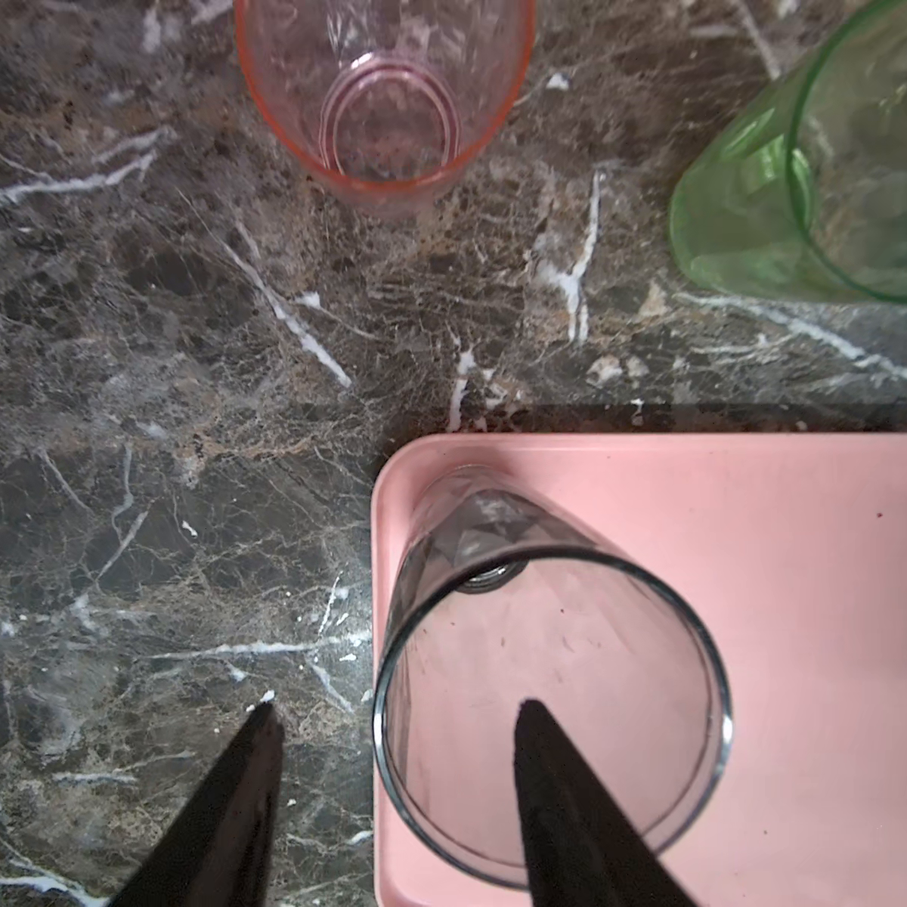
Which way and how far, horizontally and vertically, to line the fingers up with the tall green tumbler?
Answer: right by 5 inches; up by 3 inches
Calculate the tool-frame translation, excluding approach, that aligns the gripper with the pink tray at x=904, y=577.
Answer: right by 10 inches; down by 3 inches
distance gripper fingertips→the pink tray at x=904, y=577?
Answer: 12 inches
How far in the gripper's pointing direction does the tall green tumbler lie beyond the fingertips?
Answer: 4 inches
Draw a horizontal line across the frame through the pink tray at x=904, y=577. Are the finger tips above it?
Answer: no
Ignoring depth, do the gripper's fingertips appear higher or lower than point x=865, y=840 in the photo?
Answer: higher
